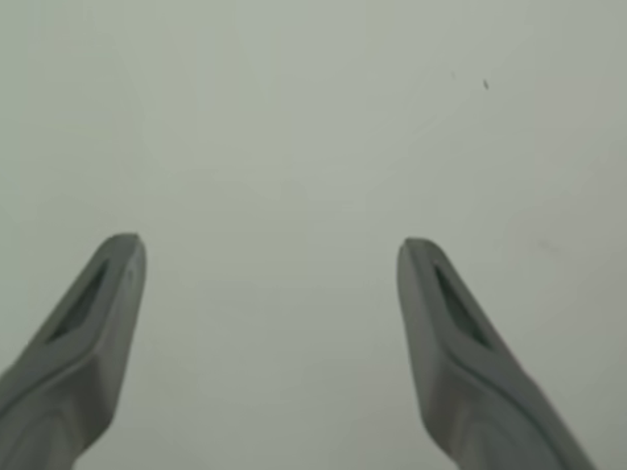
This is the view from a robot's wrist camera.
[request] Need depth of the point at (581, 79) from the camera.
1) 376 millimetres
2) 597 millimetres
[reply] 2)
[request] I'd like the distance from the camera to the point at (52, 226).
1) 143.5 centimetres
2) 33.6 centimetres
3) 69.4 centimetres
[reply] 3)
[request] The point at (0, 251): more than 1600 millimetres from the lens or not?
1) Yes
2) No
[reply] 2)
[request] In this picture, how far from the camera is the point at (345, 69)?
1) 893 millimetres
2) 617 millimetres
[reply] 2)
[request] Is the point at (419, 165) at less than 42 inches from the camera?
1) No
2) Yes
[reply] 2)
